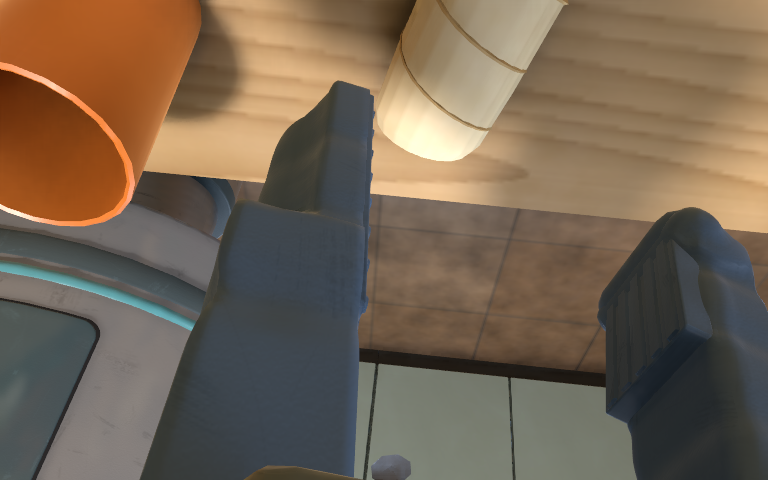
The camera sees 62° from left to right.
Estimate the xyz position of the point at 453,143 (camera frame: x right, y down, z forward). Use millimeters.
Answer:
(28, -39, 258)

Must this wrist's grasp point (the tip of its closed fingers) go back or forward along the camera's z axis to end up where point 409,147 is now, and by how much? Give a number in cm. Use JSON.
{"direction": "forward", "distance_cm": 11.3}

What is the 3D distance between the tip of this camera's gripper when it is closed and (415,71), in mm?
100

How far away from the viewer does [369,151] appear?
0.12 m

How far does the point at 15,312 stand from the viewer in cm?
31.1

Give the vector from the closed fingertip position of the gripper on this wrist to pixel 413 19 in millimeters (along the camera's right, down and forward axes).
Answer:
(17, -60, 83)

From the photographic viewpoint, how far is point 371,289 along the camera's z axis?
1.80m

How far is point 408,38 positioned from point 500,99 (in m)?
0.04

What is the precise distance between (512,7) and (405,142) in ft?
0.23

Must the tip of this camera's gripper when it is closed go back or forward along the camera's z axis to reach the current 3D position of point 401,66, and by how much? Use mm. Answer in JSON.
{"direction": "forward", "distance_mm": 94}

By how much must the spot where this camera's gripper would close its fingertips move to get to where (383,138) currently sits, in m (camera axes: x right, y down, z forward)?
(0.006, -0.028, 0.154)

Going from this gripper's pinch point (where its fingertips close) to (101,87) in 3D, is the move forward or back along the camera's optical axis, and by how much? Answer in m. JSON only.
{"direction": "forward", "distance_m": 0.040}

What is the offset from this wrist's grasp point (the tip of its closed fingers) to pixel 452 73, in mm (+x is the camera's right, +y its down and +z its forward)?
(31, -40, 83)

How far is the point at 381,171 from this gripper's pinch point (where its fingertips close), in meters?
0.17

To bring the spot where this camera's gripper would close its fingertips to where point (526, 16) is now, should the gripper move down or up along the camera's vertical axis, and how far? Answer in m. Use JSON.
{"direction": "up", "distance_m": 0.055}

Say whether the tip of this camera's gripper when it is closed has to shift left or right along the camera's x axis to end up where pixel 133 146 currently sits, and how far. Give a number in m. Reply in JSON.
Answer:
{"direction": "left", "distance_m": 0.072}

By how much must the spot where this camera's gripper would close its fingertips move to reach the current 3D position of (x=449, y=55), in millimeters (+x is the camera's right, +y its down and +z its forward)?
(30, -45, 78)

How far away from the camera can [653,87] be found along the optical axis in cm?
26.9

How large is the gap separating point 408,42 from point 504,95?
4.2cm

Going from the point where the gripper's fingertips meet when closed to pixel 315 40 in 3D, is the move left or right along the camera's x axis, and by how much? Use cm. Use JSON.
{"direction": "left", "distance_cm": 2.2}
